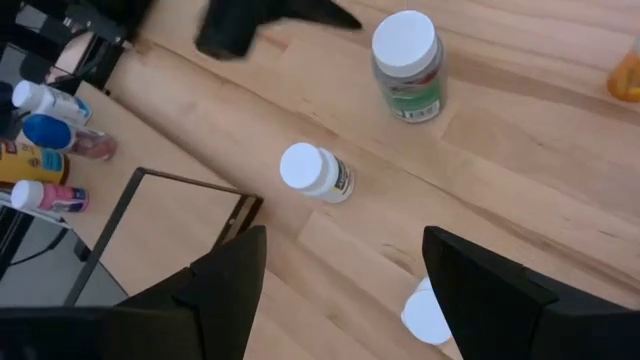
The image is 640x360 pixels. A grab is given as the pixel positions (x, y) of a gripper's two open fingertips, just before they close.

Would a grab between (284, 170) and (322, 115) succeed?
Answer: No

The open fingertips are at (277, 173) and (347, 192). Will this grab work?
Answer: Yes

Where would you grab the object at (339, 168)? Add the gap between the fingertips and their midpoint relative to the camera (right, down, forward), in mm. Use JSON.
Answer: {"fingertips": [[299, 202], [331, 142]], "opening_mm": 68, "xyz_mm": [-1, -11, 325]}

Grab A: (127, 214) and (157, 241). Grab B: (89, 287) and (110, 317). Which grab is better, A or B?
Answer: A

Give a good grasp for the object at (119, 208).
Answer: [[130, 224], [147, 241]]

